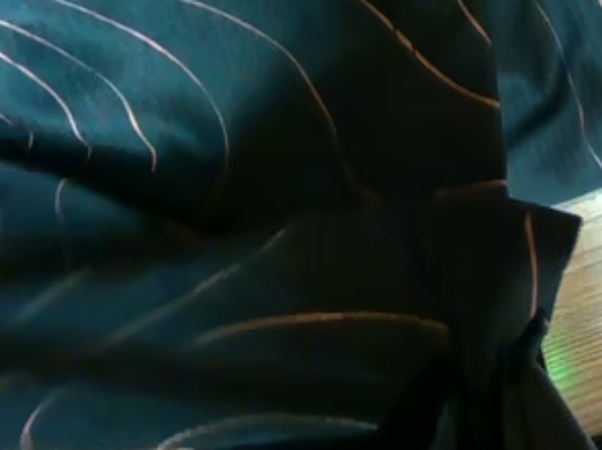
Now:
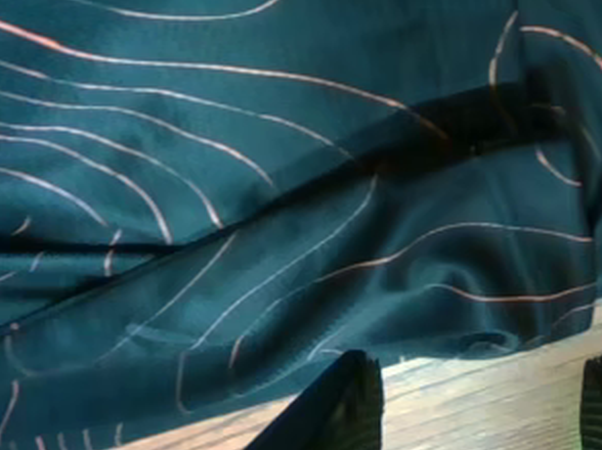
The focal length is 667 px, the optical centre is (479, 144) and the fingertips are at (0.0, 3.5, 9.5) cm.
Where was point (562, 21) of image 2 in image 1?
out of view
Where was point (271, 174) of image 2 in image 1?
[197, 72]
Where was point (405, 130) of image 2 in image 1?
[344, 14]
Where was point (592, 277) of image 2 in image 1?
[552, 173]
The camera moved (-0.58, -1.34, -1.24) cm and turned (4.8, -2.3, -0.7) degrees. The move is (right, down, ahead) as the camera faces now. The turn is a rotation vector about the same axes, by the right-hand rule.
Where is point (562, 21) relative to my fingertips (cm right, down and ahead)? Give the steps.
In image 1: out of view, so can't triangulate
Estimated depth ~ 14.2 cm
Right of the camera = (x - centre x) * depth / focal length = (562 - 479) * 14.2 / 667 = 1.8 cm
Down from the camera = (y - centre y) * depth / focal length = (21 - 144) * 14.2 / 667 = -2.6 cm
From the fingertips = (right, down, depth) - fingertips = (1.8, -2.6, 14.2) - (0.0, 3.5, 9.5) = (1.8, -6.1, 4.7) cm
Between the fingers? no
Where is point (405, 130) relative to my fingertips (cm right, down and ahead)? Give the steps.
In image 1: (344, 14)
Lens distortion: small
With the camera's turn undone = (344, 14) rotated by (-4.8, 2.3, 0.7) degrees = (374, 70)
Shift in y = 70 - 130 = -60 px
Pixels from centre = 70 - 144 = -74 px
Depth = (focal length * move down - pixels from centre * move ahead) / shift = (667 * (-1.34) - (-74) * (-1.24)) / (-60) = (-893.78 - 91.76) / (-60) = -985.54 / (-60) = 16.4 cm
Right of the camera = (x - centre x) * depth / focal length = (405 - 479) * 16.4 / 667 = -1.8 cm
Down from the camera = (y - centre y) * depth / focal length = (130 - 144) * 16.4 / 667 = -0.3 cm
From the fingertips = (right, down, depth) - fingertips = (-1.8, -0.3, 16.4) - (0.0, 3.5, 9.5) = (-1.8, -3.8, 6.9) cm
Between the fingers? no
